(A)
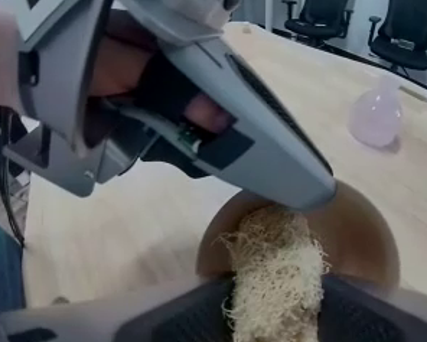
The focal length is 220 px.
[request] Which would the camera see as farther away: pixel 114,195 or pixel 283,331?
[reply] pixel 114,195
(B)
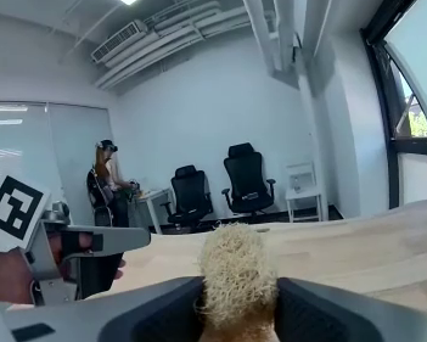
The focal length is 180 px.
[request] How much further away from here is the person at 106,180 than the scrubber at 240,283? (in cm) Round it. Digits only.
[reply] 244
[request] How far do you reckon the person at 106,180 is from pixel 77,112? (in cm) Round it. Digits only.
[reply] 122
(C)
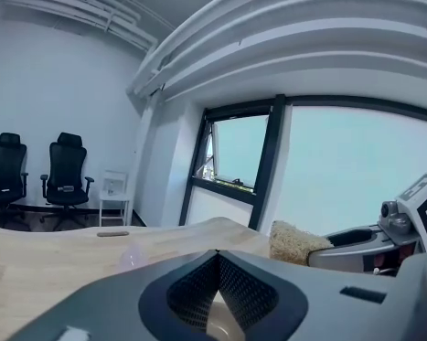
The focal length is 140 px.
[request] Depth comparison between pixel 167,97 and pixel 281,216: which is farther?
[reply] pixel 167,97
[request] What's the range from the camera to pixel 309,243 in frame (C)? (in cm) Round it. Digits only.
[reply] 13
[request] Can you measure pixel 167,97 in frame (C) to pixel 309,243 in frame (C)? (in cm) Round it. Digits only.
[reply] 238
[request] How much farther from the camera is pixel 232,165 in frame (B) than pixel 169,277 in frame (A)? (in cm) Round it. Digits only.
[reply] 227
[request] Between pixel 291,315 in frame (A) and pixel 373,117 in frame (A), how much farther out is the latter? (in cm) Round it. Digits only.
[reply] 15
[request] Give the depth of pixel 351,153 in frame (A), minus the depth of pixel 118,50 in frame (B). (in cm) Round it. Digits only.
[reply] -212
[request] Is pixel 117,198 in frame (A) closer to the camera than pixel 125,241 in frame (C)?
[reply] Yes
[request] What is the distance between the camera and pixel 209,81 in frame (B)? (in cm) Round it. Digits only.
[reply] 261
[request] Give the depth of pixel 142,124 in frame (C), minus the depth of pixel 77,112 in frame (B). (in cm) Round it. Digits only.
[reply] -72
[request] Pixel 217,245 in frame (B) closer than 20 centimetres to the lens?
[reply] Yes
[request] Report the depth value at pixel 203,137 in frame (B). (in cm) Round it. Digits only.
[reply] 273
